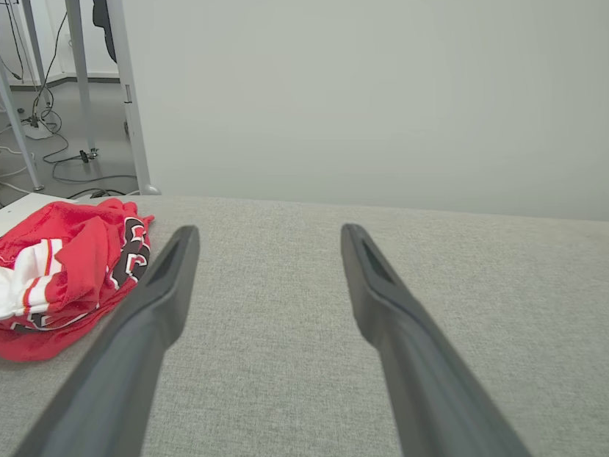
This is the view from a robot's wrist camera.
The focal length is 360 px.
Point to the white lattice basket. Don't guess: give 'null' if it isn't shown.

null

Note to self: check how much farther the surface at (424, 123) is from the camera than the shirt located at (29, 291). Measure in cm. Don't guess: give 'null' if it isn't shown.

approximately 43 cm

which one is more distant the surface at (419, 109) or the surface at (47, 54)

the surface at (47, 54)

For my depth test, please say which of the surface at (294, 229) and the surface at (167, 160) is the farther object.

the surface at (167, 160)

